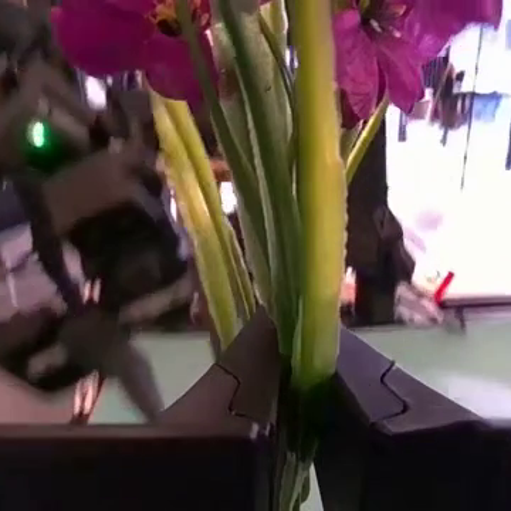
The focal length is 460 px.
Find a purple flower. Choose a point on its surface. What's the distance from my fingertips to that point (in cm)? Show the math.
Where the fingertips would meet: at (298, 329), depth ≈ 10.9 cm
Purple flower: at (118, 34), depth ≈ 9.3 cm
Ahead = object depth - fingertip depth = 9.3 - 10.9 = -1.6 cm
Right of the fingertips ≈ -3.8 cm
Down from the fingertips ≈ -6.2 cm
Total distance = sqrt(ahead^2 + right^2 + down^2) = sqrt((-1.6)^2 + (-3.8)^2 + (-6.2)^2) = 7.4 cm
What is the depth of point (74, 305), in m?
0.26
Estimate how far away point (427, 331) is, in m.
0.63
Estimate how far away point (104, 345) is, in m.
0.24
